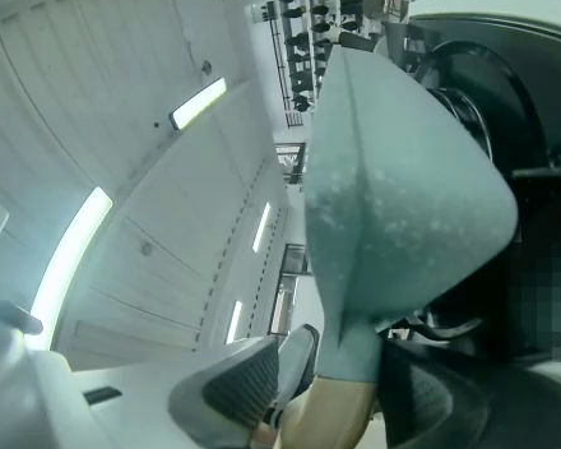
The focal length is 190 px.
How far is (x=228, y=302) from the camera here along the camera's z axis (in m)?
3.067

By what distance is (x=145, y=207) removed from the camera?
6.148 ft

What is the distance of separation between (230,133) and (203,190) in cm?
114.2

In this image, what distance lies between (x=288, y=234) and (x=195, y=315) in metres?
2.663

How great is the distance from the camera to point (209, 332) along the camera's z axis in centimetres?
255.3

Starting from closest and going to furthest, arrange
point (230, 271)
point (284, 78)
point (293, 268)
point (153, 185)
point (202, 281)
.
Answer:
point (153, 185), point (202, 281), point (230, 271), point (293, 268), point (284, 78)

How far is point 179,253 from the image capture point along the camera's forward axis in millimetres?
2329

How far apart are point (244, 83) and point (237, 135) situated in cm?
94.8

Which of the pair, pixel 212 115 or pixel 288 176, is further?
pixel 288 176

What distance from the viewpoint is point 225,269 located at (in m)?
3.132

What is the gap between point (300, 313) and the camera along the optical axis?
13.833 feet

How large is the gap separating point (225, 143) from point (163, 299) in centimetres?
240.1

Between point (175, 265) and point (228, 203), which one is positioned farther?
point (228, 203)

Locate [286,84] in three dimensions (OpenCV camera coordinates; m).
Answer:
(0.007, -4.747, 5.944)

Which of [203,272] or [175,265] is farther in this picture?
[203,272]

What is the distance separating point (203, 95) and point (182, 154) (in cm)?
73.5

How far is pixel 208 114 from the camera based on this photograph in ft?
7.793

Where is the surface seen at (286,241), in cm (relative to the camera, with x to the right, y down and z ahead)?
(12.6, 39.7, 447.7)

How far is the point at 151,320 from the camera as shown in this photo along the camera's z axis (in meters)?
1.837

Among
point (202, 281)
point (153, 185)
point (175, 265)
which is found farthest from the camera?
point (202, 281)

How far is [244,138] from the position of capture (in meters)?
3.615

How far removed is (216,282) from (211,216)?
1.036 meters

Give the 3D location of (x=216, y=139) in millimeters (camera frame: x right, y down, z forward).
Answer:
(-999, -1279, 2868)
